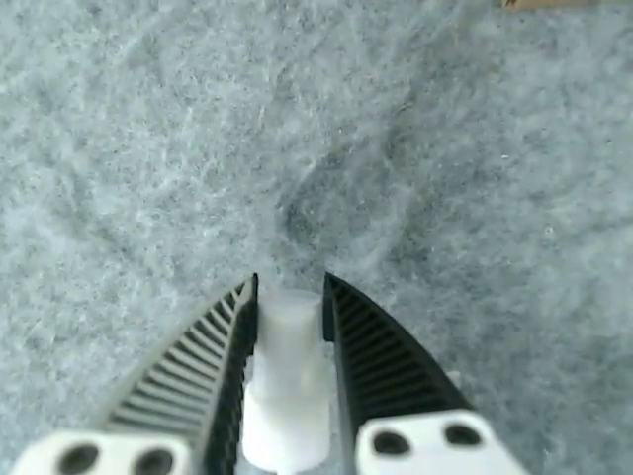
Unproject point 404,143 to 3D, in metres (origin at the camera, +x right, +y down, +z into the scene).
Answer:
(0.031, -0.034, 0.154)

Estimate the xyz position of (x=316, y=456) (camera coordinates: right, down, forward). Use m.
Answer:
(0.000, 0.064, 0.134)

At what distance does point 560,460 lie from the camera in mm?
149

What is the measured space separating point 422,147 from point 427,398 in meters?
0.09

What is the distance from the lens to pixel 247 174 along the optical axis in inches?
6.25

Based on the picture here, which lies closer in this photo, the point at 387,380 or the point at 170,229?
the point at 387,380

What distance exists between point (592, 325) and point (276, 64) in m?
0.14

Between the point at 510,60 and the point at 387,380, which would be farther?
the point at 510,60

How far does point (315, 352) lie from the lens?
0.13 m

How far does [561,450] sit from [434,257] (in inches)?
3.00

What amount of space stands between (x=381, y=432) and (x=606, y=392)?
110 mm

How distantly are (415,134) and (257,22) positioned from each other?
0.07m

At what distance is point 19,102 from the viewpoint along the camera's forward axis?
0.554ft

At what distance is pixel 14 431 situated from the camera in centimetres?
17.4

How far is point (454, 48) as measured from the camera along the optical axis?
0.499 ft

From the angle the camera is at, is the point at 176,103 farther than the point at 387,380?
Yes

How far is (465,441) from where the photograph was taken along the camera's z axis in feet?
0.25

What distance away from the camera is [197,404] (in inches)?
3.39

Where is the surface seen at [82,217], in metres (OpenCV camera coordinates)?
(-0.087, -0.009, 0.168)

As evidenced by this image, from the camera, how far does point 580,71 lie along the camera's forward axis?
0.14 m
